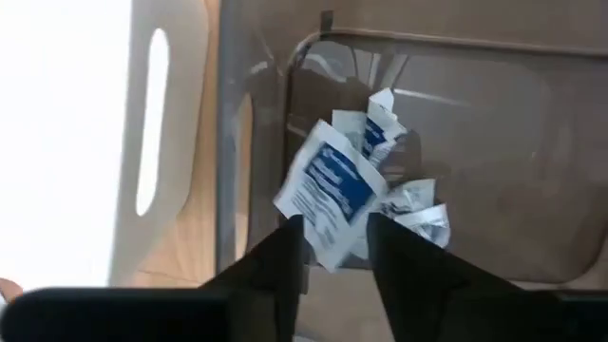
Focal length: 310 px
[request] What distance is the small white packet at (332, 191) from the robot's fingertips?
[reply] 26 mm
